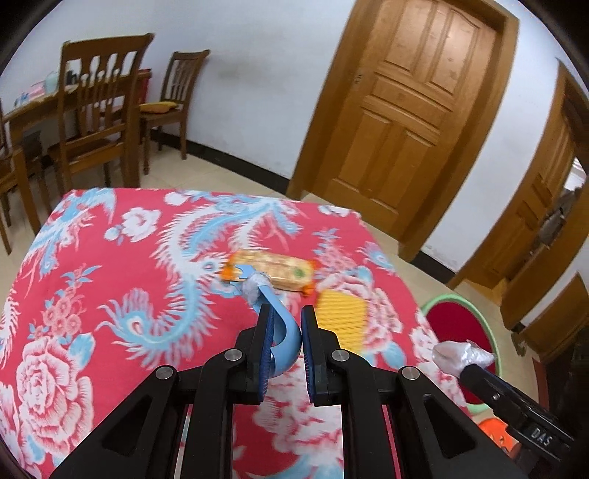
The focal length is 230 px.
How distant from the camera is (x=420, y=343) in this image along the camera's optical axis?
0.25 m

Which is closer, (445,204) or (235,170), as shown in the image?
(445,204)

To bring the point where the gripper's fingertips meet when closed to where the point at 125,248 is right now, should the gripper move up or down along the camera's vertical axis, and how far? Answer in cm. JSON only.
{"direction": "up", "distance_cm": 3.9}

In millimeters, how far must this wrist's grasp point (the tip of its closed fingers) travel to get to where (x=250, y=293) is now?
27

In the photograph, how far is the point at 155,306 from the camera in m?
0.19

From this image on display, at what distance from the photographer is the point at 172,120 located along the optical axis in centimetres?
126.7

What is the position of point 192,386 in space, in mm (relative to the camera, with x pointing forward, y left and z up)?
(65, 34, -47)

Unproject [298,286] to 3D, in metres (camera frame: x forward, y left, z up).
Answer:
(0.246, -0.010, -0.037)

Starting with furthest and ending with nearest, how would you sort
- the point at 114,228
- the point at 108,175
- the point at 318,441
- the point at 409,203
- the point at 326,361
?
the point at 409,203
the point at 108,175
the point at 114,228
the point at 318,441
the point at 326,361

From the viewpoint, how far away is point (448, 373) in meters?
0.13

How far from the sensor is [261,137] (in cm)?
140.3

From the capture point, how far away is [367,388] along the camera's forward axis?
0.06 m

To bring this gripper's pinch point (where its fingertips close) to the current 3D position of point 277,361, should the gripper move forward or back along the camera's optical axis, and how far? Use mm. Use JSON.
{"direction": "back", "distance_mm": 30}

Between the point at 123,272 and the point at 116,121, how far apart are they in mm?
1027

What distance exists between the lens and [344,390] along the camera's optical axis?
0.07 m

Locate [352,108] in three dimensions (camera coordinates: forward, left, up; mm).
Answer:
(1236, -414, 942)

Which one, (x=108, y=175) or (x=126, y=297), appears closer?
(x=126, y=297)

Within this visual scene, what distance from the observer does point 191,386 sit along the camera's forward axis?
0.06 meters

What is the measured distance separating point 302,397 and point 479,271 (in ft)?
6.77

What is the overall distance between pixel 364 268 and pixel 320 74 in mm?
1271

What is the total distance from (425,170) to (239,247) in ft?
4.79

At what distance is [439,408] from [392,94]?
1.58 m

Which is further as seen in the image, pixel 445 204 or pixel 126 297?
pixel 445 204

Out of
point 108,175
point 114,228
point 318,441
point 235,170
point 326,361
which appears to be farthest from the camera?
point 235,170

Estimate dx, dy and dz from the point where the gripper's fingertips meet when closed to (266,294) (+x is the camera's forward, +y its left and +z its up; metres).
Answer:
(0.001, 0.013, 0.010)

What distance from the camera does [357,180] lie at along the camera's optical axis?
150.1 cm

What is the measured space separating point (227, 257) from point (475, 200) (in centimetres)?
142.9
